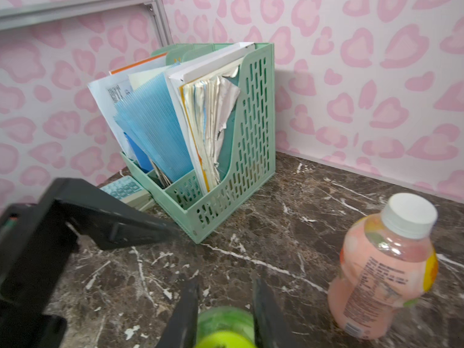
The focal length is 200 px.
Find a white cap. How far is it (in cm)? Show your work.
Pixel: (409, 213)
Opposite edges: (399, 235), (418, 195)
Span in the image = √((418 - 399)² + (235 - 195)²) = 44 px
Actual span ≈ 3.4 cm
Depth = focal length · actual span / span in the image = 200 · 3.4 / 44 = 15.5 cm
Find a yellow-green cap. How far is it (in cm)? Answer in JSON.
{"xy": [224, 343], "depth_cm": 6.2}
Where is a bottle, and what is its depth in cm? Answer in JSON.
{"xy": [389, 269], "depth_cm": 17.0}
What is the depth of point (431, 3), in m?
0.31
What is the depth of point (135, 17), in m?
0.62
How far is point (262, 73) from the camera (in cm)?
36.6
